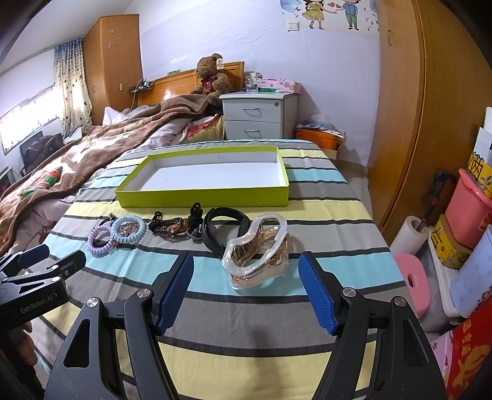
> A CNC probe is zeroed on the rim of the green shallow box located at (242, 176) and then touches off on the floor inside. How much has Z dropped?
3.1 cm
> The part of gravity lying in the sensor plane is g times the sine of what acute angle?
53°
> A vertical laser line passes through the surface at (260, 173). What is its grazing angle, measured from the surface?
89°
